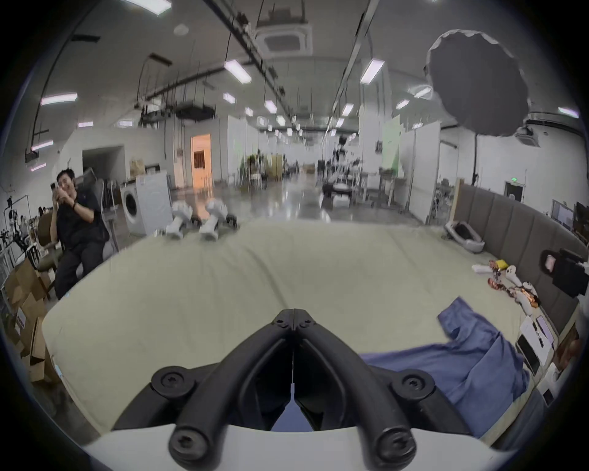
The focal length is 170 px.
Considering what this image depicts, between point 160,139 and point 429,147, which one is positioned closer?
point 429,147

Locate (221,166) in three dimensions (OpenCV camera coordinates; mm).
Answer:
(-2979, -2849, 6387)

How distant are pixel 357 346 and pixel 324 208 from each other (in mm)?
3300

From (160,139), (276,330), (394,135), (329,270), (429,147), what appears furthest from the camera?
(160,139)

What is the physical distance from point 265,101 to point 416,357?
821.2 centimetres

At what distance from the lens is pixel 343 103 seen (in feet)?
18.013

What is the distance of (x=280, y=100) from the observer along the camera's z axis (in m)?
5.758

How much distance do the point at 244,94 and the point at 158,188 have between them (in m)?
6.162

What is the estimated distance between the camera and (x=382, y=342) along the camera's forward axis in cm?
28.9

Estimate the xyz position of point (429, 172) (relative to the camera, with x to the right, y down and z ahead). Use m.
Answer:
(2.252, -1.070, 2.198)

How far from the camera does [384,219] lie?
9.209ft

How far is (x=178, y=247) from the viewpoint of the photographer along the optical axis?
669 mm

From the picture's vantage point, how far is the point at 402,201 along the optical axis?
3.462 metres

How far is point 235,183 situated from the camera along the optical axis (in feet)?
21.283

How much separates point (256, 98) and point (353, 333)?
8.113 metres

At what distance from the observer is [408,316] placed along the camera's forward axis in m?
0.344

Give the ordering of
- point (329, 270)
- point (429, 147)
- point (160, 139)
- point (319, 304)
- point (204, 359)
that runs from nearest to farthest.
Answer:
point (204, 359), point (319, 304), point (329, 270), point (429, 147), point (160, 139)

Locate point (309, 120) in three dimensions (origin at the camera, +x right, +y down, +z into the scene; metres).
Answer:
(0.633, -4.942, 6.323)

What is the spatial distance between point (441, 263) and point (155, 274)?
110.5cm

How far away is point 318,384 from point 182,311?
1.373ft

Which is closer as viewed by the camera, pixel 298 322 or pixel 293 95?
pixel 298 322

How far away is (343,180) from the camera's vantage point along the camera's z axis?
4.242 m

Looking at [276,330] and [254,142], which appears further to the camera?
[254,142]
